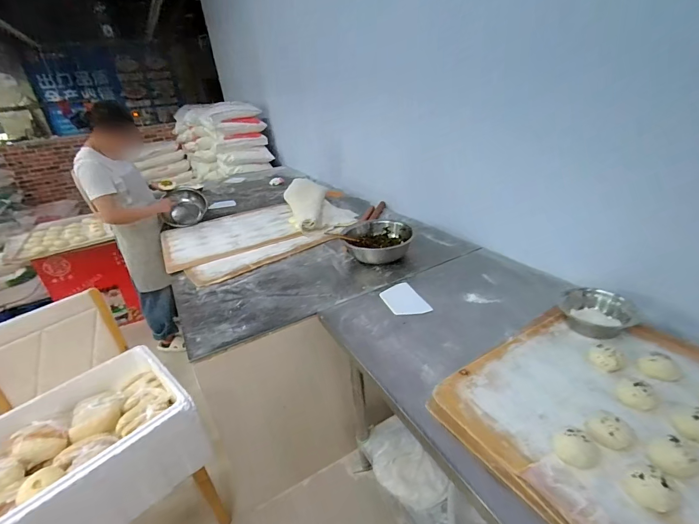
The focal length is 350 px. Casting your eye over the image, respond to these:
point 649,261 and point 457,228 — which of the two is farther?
point 457,228

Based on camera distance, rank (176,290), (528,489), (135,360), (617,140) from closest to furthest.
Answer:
(528,489) < (617,140) < (135,360) < (176,290)

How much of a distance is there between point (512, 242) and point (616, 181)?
734 millimetres

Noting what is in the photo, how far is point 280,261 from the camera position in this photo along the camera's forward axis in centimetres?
158.4

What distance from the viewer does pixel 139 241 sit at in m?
2.048

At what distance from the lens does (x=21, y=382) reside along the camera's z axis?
1135 millimetres

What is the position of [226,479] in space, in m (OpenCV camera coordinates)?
(-0.491, 0.869, 1.399)

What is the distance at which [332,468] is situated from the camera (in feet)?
4.846

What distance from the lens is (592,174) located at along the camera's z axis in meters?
0.928

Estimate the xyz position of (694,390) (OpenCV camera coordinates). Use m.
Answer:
(0.709, 0.265, 0.720)

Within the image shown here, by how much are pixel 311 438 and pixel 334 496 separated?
23.2 cm

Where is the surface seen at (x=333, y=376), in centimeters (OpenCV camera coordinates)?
(-6.7, 47.6, 144.8)

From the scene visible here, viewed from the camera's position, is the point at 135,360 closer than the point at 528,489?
No

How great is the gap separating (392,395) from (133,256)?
1854mm

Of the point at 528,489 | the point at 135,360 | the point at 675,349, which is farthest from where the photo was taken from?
the point at 135,360

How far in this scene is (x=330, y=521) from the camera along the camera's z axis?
1.331 m

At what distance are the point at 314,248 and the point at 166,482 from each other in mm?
1033

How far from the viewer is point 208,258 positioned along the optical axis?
1.641 m

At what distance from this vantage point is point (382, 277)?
1377mm

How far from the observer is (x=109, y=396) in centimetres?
117.7

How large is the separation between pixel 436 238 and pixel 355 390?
30.56 inches

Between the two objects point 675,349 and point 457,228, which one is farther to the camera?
point 457,228

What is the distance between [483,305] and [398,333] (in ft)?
0.941
